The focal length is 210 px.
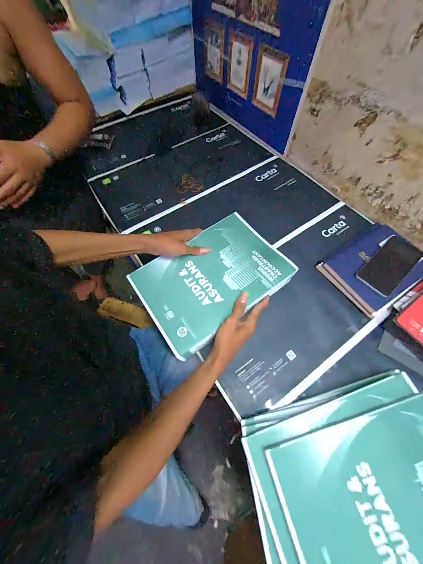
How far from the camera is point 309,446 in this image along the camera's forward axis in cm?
31.7

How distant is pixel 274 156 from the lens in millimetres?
729

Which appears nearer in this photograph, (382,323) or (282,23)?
(382,323)

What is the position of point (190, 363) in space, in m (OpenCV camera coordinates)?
(-0.049, 0.194, 0.491)

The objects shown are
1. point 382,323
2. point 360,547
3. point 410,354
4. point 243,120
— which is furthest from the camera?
point 243,120

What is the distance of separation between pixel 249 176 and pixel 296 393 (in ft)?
2.101

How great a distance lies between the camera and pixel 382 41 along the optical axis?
41.2 centimetres

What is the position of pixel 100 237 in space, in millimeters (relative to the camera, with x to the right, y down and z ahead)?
(-216, -85, 399)

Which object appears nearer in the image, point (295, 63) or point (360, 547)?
point (360, 547)

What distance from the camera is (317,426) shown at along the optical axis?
13.05 inches

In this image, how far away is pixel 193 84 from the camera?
873 millimetres

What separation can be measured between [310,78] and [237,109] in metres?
0.303

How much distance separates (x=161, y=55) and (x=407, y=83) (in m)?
0.834

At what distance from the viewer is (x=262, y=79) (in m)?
0.641

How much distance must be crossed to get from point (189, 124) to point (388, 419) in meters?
1.138

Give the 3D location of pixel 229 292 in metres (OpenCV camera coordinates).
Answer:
(0.037, 0.023, 0.433)

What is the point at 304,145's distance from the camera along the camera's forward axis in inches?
25.58

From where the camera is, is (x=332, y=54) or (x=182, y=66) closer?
(x=332, y=54)

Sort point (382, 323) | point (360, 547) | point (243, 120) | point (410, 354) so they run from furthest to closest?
point (243, 120) → point (382, 323) → point (410, 354) → point (360, 547)

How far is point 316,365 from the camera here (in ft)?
1.380

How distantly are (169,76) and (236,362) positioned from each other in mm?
1126

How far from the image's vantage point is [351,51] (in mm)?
457

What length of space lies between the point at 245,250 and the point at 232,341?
0.719ft
